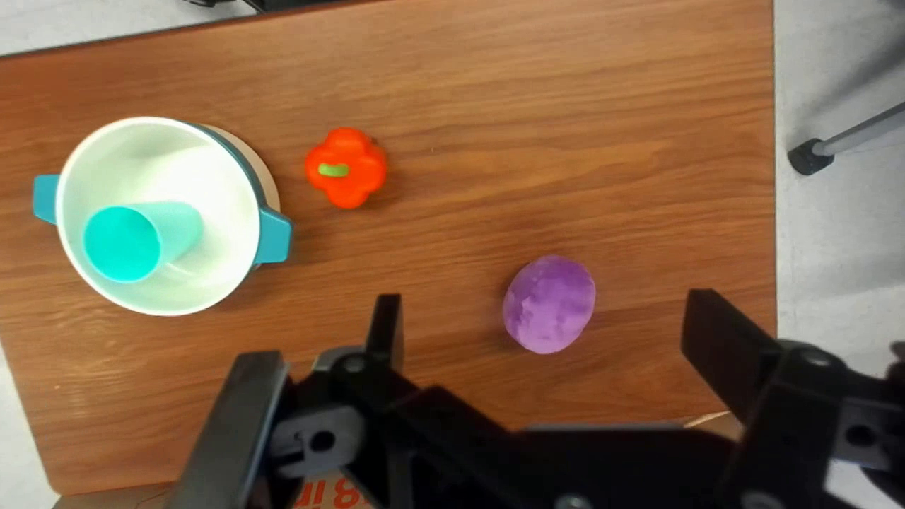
Q: What's the length of the vector from the cup @ [142, 239] to the pepper @ [346, 169] (inches)? Leave out the unit.
A: 5.2
Q: Which is the more distant of the pepper @ [346, 169] and the pot @ [213, 169]?
A: pot
Q: The toy @ [550, 304] less wide than 1.4 inches? (Y/N)
A: N
